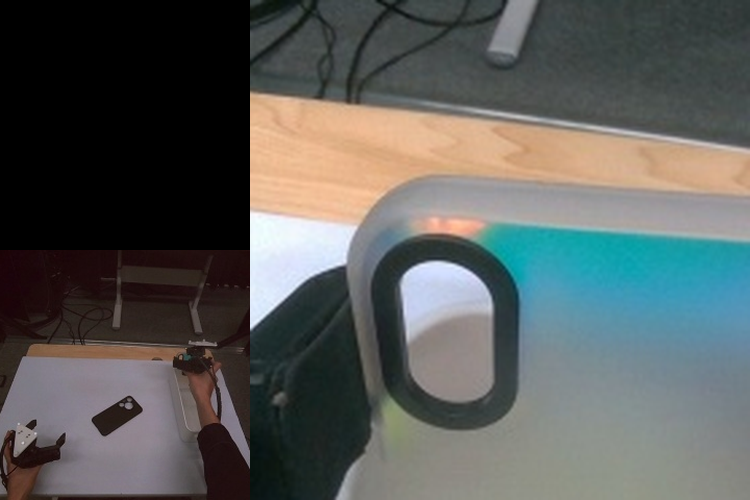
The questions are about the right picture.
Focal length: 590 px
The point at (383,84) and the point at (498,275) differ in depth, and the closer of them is the point at (498,275).
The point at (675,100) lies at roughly 1.26 metres from the camera.
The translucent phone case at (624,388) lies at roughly 0.08 metres from the camera.
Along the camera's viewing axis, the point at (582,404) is 0.08 metres out.
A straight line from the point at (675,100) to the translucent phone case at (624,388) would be 1.29 metres long.
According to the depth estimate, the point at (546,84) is 1.30 metres from the camera.
